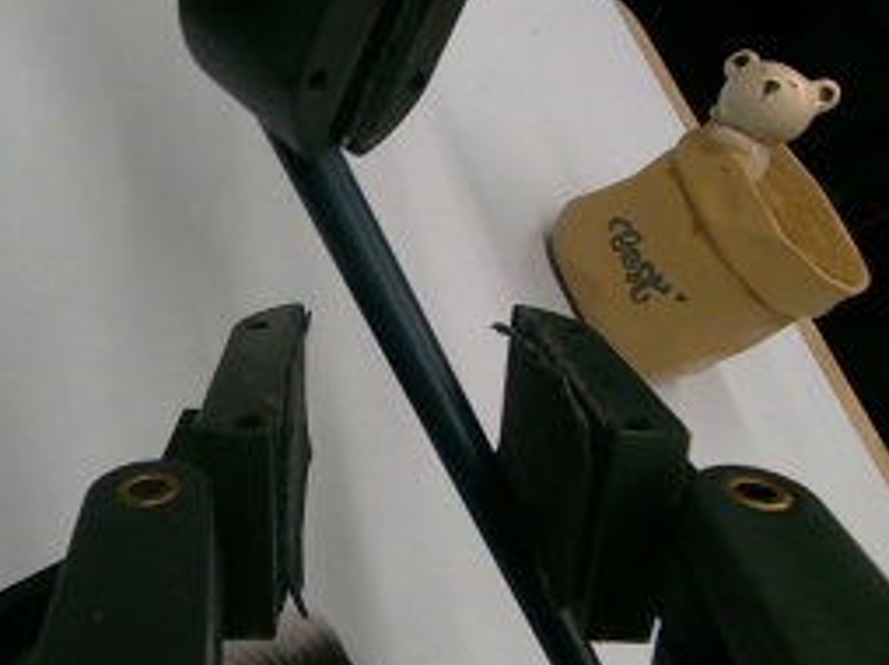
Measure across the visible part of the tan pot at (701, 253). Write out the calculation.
Real size ≈ 7.2 cm
Edges: (652, 167), (755, 346)
Size in the image = sqrt((755 - 652)^2 + (346 - 167)^2) = 207 px
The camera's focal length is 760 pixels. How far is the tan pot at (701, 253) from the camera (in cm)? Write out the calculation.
Distance = focal length * real size / size in the image = 760 * 7.2 / 207 = 26.4 cm
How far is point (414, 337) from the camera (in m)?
0.097
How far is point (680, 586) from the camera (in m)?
0.069
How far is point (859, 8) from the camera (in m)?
1.234
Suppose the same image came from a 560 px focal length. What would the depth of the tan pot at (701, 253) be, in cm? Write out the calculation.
Distance = focal length * real size / size in the image = 560 * 7.2 / 207 = 19.5 cm
